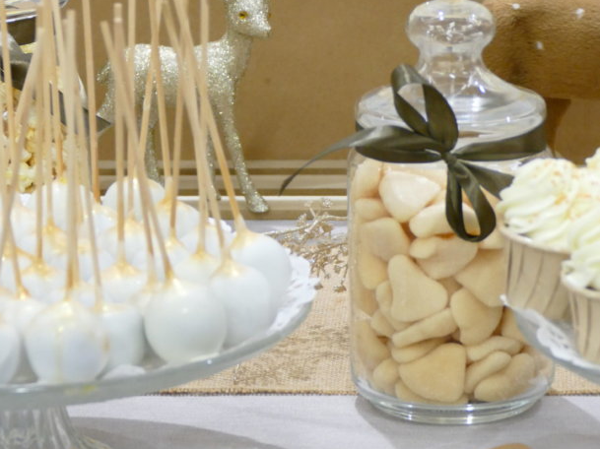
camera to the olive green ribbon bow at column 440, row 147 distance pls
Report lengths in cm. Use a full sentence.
The distance from the camera to the olive green ribbon bow at column 440, row 147 is 89.5 cm.

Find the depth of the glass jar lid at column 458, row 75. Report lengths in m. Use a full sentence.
From the lens, the glass jar lid at column 458, row 75 is about 0.937 m away.

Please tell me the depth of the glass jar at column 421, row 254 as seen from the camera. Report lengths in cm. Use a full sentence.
Looking through the camera, the glass jar at column 421, row 254 is about 90.1 cm away.

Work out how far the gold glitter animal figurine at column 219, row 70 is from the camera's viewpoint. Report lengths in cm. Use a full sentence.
In this image, the depth of the gold glitter animal figurine at column 219, row 70 is roughly 121.1 cm.

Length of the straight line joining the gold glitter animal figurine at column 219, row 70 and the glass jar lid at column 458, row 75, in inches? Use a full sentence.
A straight line from the gold glitter animal figurine at column 219, row 70 to the glass jar lid at column 458, row 75 would be 11.8 in long.

